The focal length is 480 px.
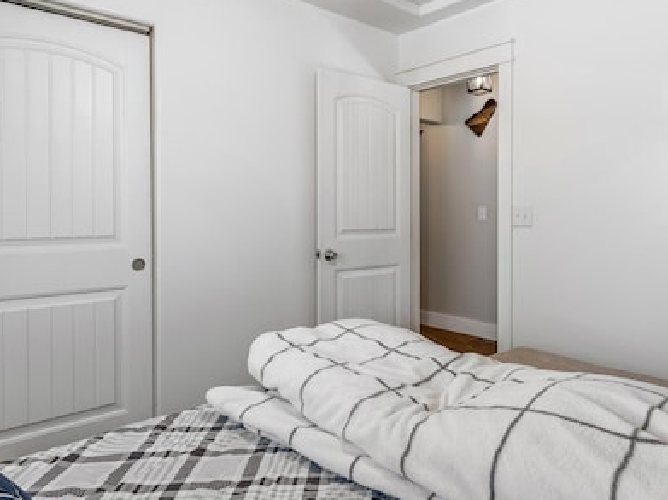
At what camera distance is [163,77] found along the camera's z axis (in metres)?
2.40

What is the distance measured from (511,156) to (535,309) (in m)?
0.86

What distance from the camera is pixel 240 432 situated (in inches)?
50.9

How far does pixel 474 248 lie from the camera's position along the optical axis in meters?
4.30

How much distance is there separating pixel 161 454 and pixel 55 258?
1.39 m

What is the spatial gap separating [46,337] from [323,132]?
63.5 inches

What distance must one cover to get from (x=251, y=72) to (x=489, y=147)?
7.63 ft

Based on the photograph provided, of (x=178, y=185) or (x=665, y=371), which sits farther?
(x=178, y=185)

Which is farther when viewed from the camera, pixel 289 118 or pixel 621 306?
pixel 289 118

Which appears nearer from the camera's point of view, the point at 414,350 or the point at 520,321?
the point at 414,350

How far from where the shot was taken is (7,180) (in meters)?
2.14

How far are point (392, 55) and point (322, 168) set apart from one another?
1.10m

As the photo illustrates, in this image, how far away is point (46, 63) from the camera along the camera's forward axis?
217 cm

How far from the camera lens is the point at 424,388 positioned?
1180mm

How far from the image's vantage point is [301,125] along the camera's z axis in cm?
283

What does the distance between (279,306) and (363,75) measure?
59.3 inches

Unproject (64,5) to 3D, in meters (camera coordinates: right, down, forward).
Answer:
(-1.13, -1.05, 2.16)

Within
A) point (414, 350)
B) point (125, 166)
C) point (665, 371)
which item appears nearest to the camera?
point (414, 350)

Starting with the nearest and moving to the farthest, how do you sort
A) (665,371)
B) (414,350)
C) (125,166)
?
(414,350), (665,371), (125,166)

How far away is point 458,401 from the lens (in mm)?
1033

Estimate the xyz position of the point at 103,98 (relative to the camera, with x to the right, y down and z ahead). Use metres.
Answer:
(-1.02, -0.70, 2.30)

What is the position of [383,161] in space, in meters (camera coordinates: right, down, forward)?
(0.33, -0.57, 3.04)

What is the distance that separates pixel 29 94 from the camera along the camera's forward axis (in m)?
2.14
